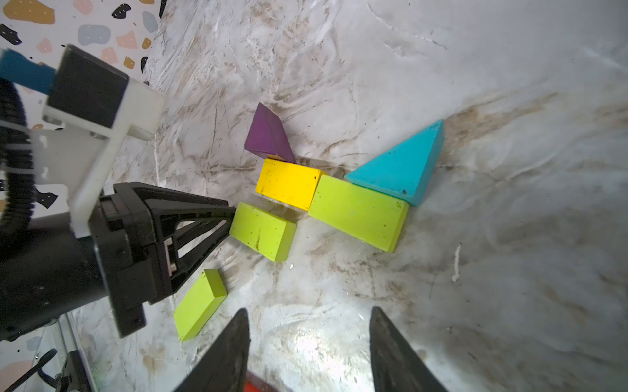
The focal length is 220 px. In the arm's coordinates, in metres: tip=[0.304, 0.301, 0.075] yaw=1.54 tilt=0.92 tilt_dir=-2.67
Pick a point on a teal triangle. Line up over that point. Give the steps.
Teal triangle: at (397, 174)
Spot straight below the gripper: (359, 304)
Error right in the picture ~ 0.038 m
Error up in the picture ~ 0.064 m
Picture right, in the arm's axes = (cos(yaw), sin(yaw)) = (cos(1.54), sin(1.54)) = (0.031, 1.000)
Picture up, in the arm's axes = (-sin(yaw), cos(yaw)) = (-1.000, 0.031)
Move = error right * picture right + error up * picture up = 0.038 * (0.031, 1.000) + 0.064 * (-1.000, 0.031) = (-0.063, 0.040) m
Target = tip + move = (0.304, 0.301) + (-0.063, 0.040) = (0.241, 0.341) m
Distance to move = sqrt((-0.063)**2 + 0.040**2) = 0.075 m
Lined up already (within 0.02 m)? 0.075 >= 0.02, so no
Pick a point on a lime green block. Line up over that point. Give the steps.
Lime green block: at (365, 213)
Spot straight below the gripper: (359, 304)
Error right in the picture ~ 0.013 m
Error up in the picture ~ 0.050 m
Picture right, in the arm's axes = (cos(yaw), sin(yaw)) = (cos(1.54), sin(1.54)) = (0.031, 1.000)
Picture up, in the arm's axes = (-sin(yaw), cos(yaw)) = (-1.000, 0.031)
Move = error right * picture right + error up * picture up = 0.013 * (0.031, 1.000) + 0.050 * (-1.000, 0.031) = (-0.050, 0.015) m
Target = tip + move = (0.304, 0.301) + (-0.050, 0.015) = (0.254, 0.316) m
Distance to move = sqrt((-0.050)**2 + 0.015**2) = 0.052 m
Lined up already (within 0.02 m)? 0.052 >= 0.02, so no
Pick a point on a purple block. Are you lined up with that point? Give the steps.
Purple block: at (267, 143)
Spot straight below the gripper: (359, 304)
Error right in the picture ~ -0.055 m
Error up in the picture ~ 0.108 m
Picture right, in the arm's axes = (cos(yaw), sin(yaw)) = (cos(1.54), sin(1.54)) = (0.031, 1.000)
Picture up, in the arm's axes = (-sin(yaw), cos(yaw)) = (-1.000, 0.031)
Move = error right * picture right + error up * picture up = -0.055 * (0.031, 1.000) + 0.108 * (-1.000, 0.031) = (-0.110, -0.052) m
Target = tip + move = (0.304, 0.301) + (-0.110, -0.052) = (0.194, 0.249) m
Distance to move = sqrt((-0.110)**2 + (-0.052)**2) = 0.122 m
Lined up (within 0.02 m)? 0.122 >= 0.02, so no
